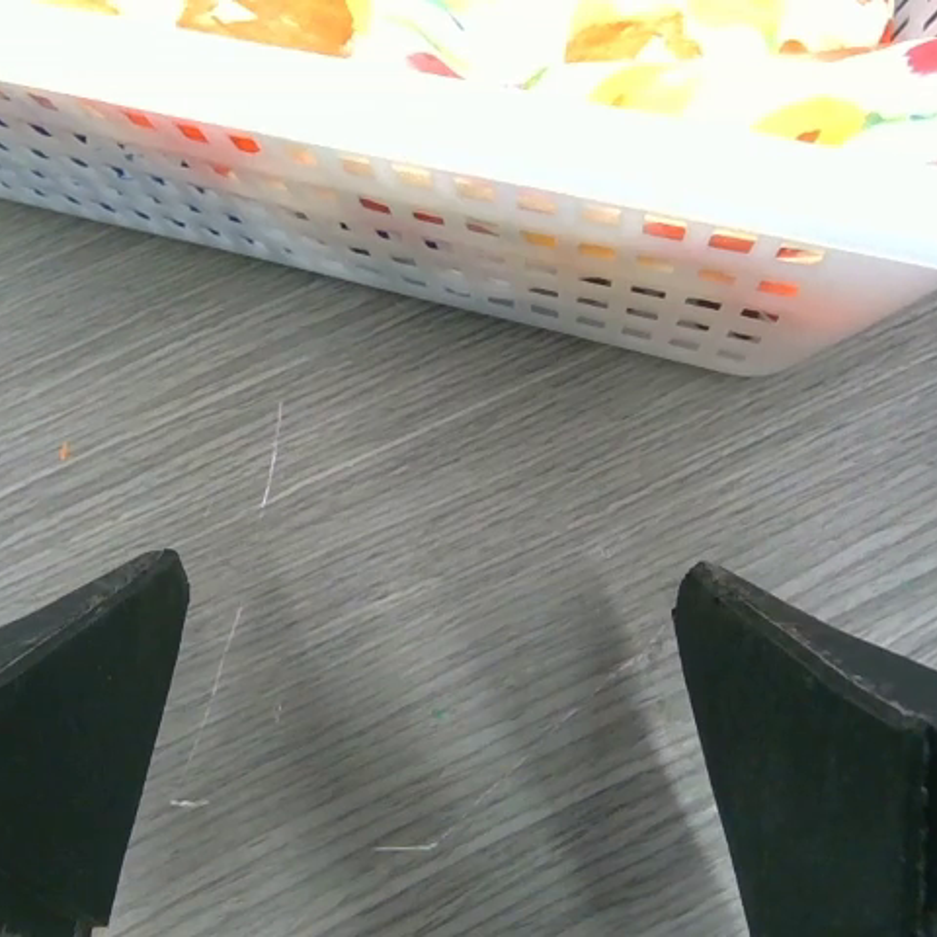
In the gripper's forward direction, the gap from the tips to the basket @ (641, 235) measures 0.038 m.
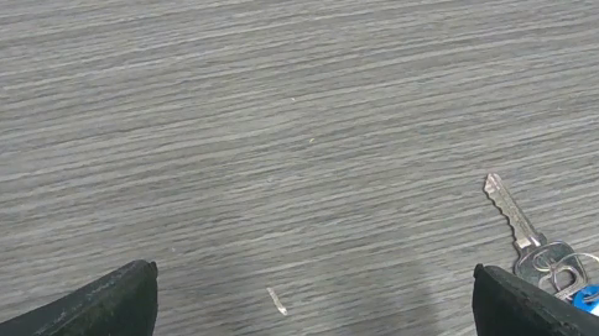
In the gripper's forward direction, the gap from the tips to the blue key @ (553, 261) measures 0.028 m.
